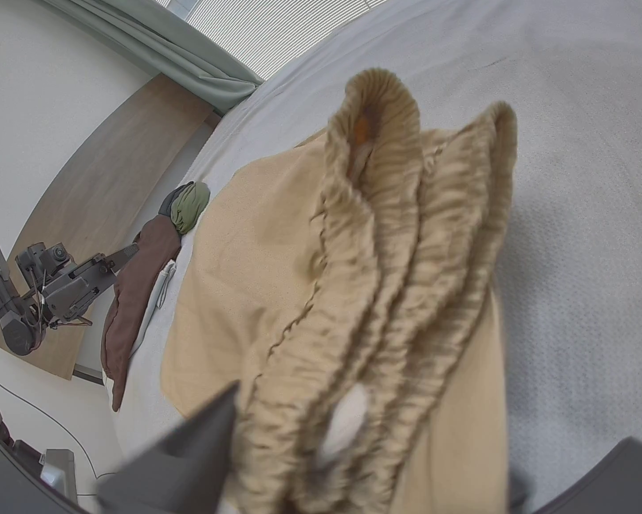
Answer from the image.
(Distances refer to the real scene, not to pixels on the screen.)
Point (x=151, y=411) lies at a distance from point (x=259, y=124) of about 0.531 metres.
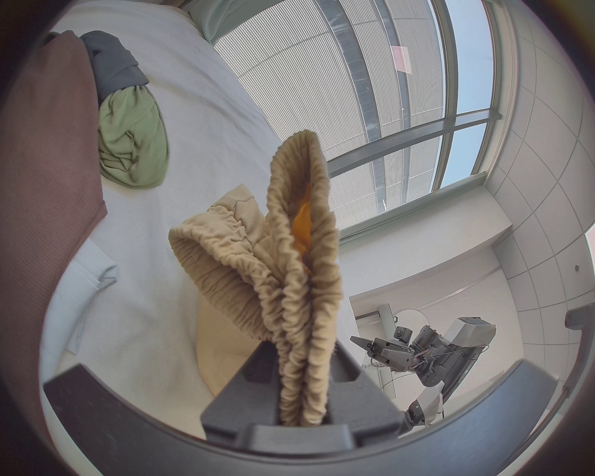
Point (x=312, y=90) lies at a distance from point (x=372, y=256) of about 1.904 metres.
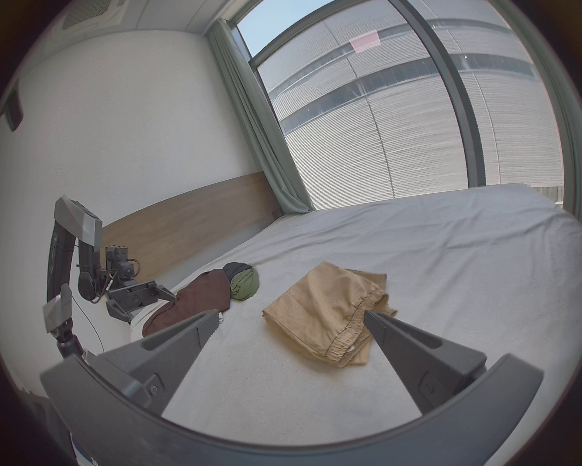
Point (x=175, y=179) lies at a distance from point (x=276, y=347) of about 1.132 metres.
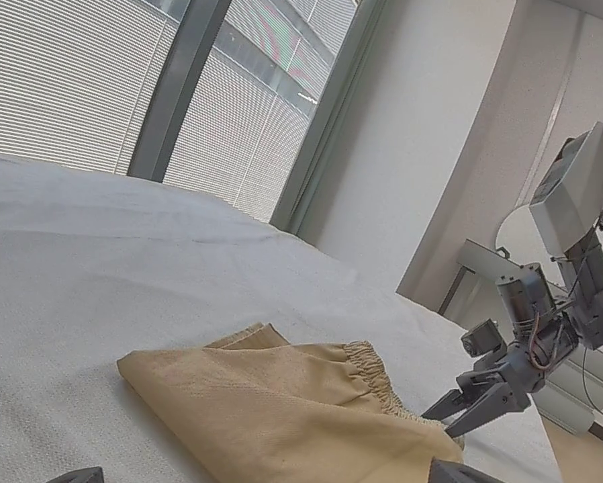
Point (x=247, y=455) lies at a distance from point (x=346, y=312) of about 0.493 metres.
